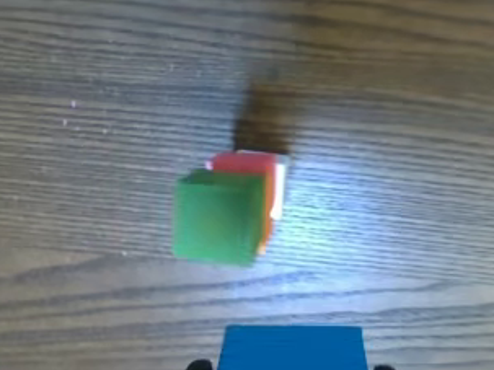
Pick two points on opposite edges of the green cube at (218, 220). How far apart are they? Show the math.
Actual span ≈ 3.1 cm
Edge pixels: (215, 261), (223, 173)
Apparent span = sqrt((223 - 215)^2 + (261 - 173)^2) = 88 px
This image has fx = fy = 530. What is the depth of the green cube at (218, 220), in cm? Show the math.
Depth = focal length * actual span / apparent span = 530 * 3.1 / 88 = 18.7 cm
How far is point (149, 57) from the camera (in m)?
0.259
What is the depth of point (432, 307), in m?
0.283
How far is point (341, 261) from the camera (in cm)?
28.0
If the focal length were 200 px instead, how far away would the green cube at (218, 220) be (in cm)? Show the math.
Depth = focal length * actual span / apparent span = 200 * 3.1 / 88 = 7.0 cm
